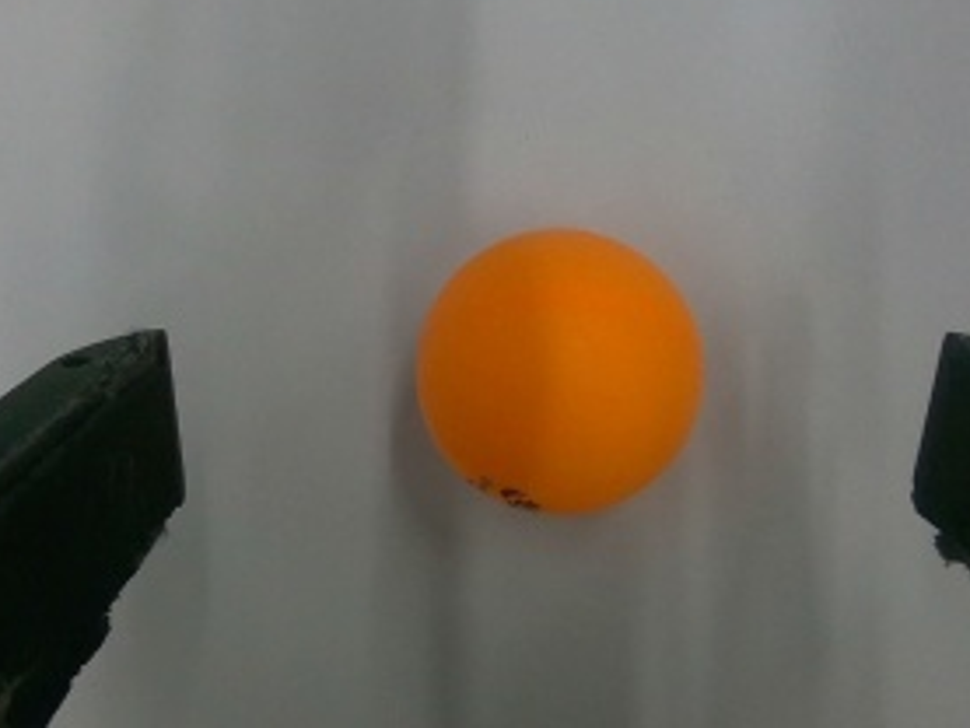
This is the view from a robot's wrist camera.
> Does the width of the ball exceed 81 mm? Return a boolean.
False
